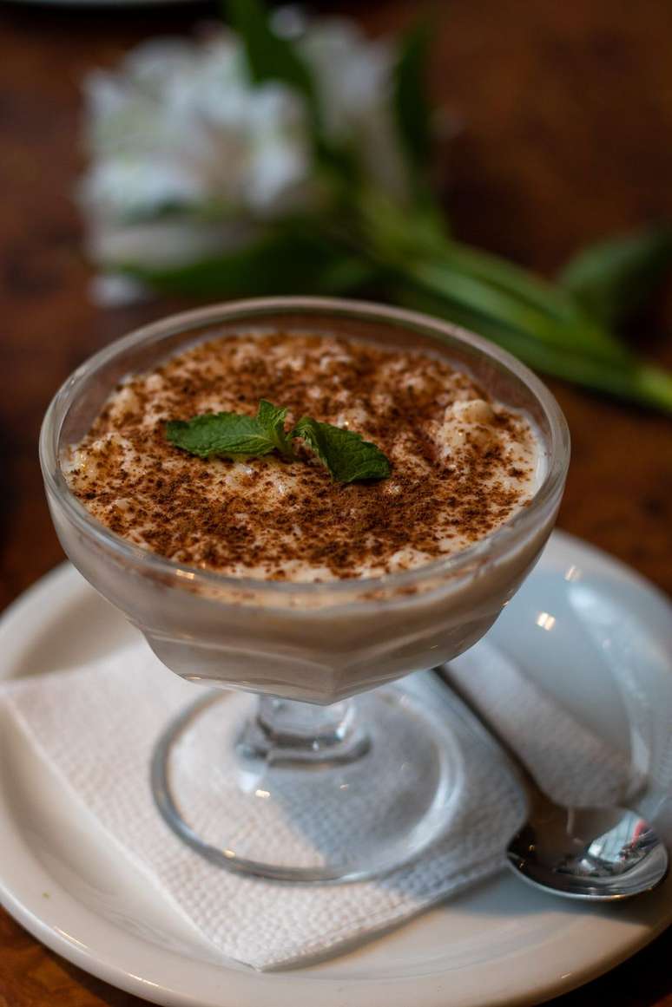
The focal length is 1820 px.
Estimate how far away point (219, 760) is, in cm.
37.2
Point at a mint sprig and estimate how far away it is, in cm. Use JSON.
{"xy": [278, 439], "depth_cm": 33.1}
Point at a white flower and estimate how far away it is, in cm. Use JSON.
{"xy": [224, 143], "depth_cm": 50.3}
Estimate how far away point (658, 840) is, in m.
0.333
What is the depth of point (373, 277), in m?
0.517
